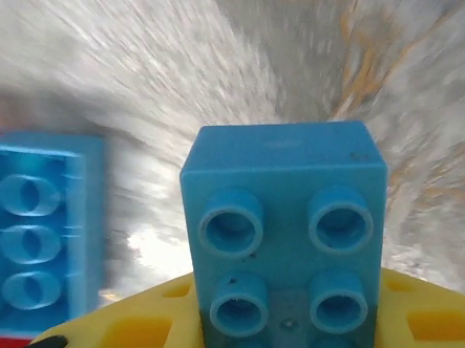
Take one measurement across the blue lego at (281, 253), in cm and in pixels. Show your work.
Physical size ≈ 3.0 cm
Endpoints: (191, 253), (380, 253)
Size in pixels = 380 − 191 = 189 px
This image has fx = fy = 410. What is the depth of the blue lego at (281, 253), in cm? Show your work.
Distance from the camera = focal length × physical size ÷ size in pixels = 410 × 3.0 ÷ 189 = 6.5 cm
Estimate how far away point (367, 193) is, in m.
0.063
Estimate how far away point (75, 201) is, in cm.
12.4
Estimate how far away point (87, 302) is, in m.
0.135
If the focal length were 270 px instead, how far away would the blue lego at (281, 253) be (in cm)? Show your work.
Distance from the camera = focal length × physical size ÷ size in pixels = 270 × 3.0 ÷ 189 = 4.3 cm
